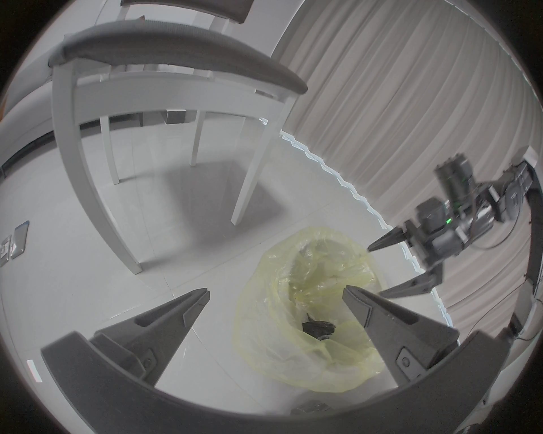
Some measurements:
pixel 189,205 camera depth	0.467m
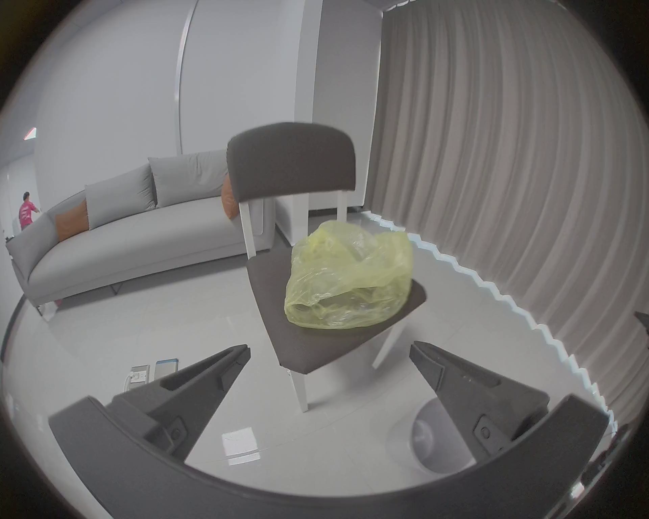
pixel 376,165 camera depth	1.915m
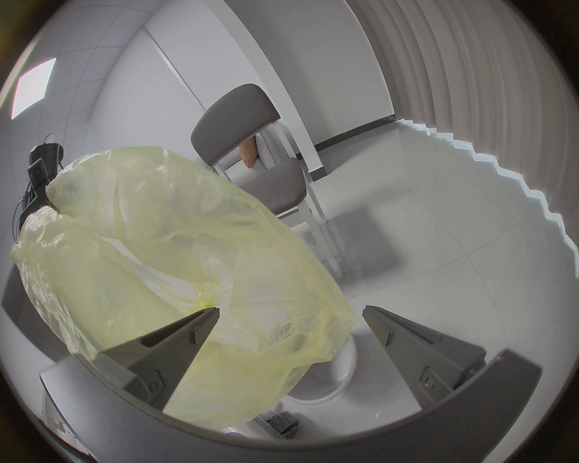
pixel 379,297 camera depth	0.498m
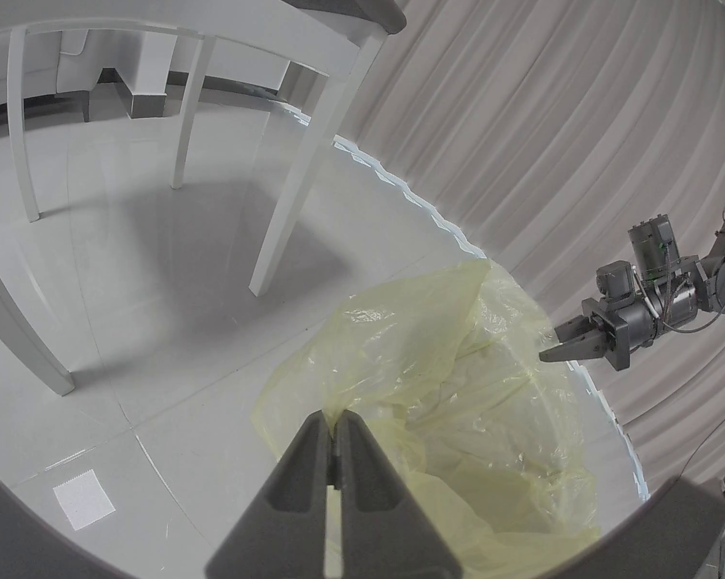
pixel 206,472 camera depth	0.214m
